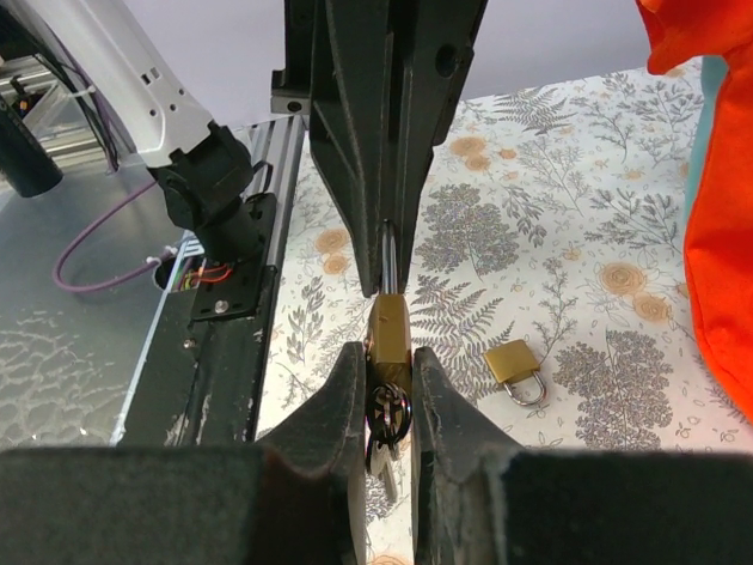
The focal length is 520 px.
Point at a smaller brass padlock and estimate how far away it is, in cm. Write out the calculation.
Position in the image: (512, 362)
Opposite edges: (501, 384), (538, 361)
Apparent size = sqrt((538 - 501)^2 + (384 - 361)^2) = 44 px
Actual size: about 3.5 cm
Depth = focal length * actual size / apparent size = 520 * 3.5 / 44 = 41.4 cm
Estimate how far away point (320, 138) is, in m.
0.212
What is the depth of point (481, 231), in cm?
54.9
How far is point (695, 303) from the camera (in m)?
0.384
